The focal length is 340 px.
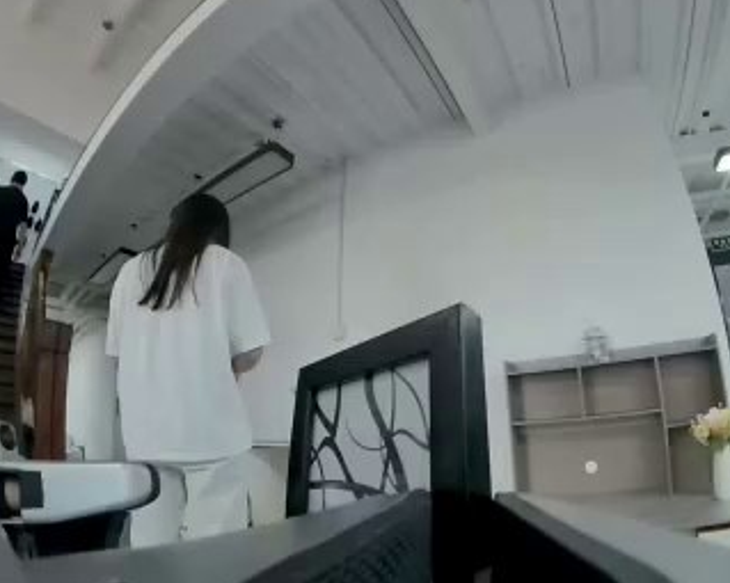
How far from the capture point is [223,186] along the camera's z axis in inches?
87.43

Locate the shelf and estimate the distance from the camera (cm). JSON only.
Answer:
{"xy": [616, 417], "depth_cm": 105.1}

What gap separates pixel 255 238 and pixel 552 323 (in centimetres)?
240.5

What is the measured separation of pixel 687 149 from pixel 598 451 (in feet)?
7.37

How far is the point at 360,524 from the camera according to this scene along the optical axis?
0.262ft

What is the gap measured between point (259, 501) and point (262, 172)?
180.8cm

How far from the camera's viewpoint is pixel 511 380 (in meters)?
1.34

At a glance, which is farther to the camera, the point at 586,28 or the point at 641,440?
the point at 586,28

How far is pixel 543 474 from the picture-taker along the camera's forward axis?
120.0 cm

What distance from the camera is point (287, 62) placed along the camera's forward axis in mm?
1782

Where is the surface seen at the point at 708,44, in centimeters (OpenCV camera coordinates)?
(171.6, -146.2, 108.2)

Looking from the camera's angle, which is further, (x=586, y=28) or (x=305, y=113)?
(x=305, y=113)

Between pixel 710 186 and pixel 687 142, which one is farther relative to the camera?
pixel 710 186

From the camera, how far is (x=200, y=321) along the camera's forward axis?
917 mm

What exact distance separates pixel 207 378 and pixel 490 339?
118.3cm

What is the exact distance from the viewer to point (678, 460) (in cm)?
87.8

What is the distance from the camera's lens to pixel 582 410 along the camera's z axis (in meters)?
1.18

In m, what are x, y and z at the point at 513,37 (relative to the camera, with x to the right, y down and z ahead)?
(0.675, -1.337, 1.473)
